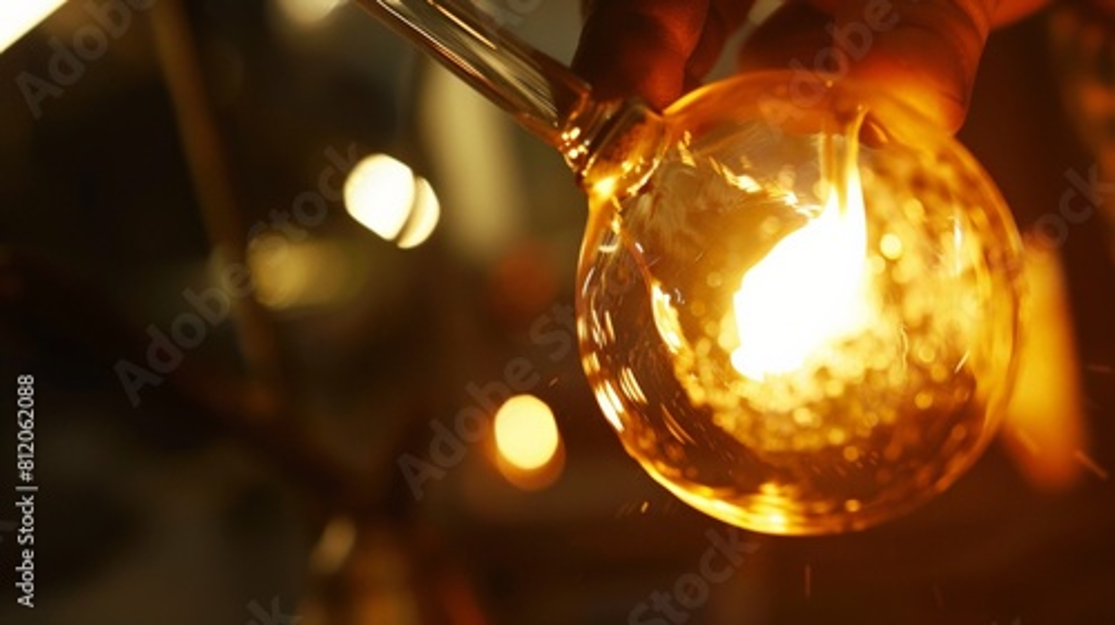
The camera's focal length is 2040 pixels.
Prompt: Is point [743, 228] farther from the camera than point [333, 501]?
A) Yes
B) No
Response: B)

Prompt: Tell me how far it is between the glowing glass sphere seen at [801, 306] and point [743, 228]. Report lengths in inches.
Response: 0.7in

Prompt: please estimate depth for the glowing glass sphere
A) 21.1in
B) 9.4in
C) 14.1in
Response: C)

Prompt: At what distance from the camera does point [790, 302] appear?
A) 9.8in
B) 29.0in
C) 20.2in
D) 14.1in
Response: D)

